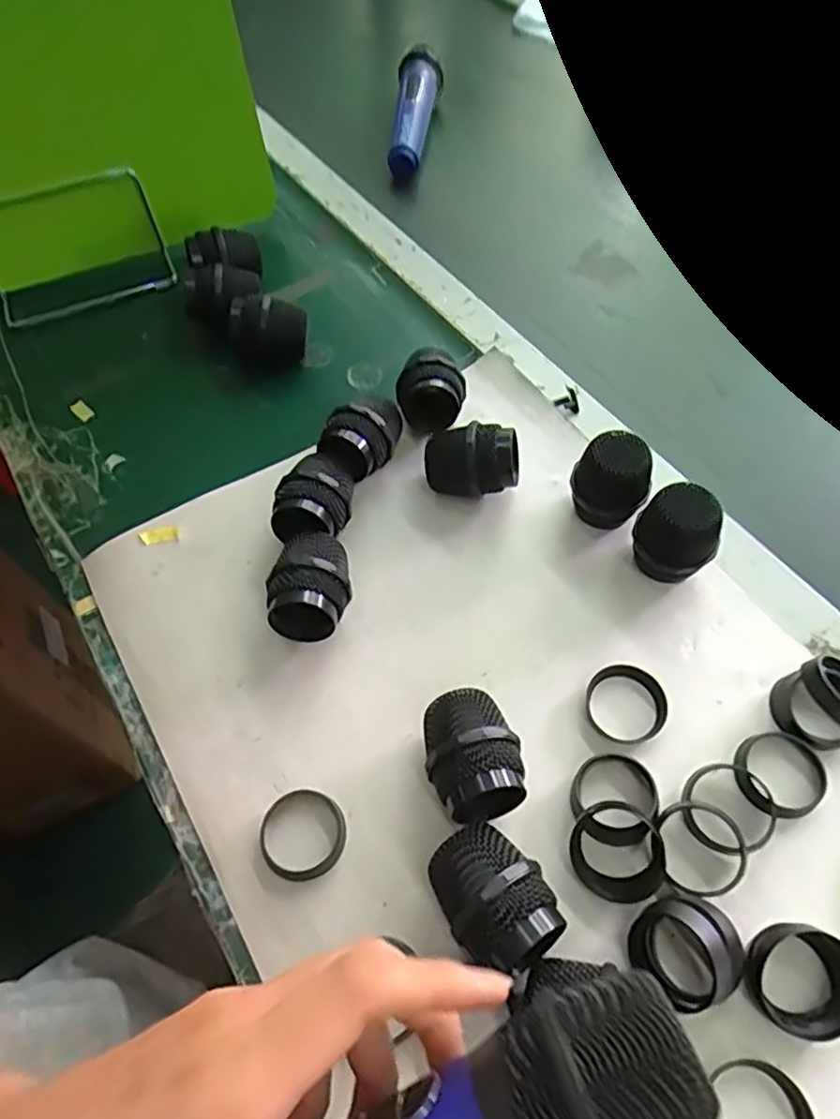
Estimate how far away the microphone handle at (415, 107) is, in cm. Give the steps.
Edge pixels: (424, 46), (406, 186)
Physical size ≈ 14.6 cm
Apparent size = √((424 − 406)² + (186 − 46)²) = 141 px
Focal length ≈ 660 px
Distance from the camera = focal length × physical size ÷ apparent size = 660 × 14.6 ÷ 141 = 68.3 cm
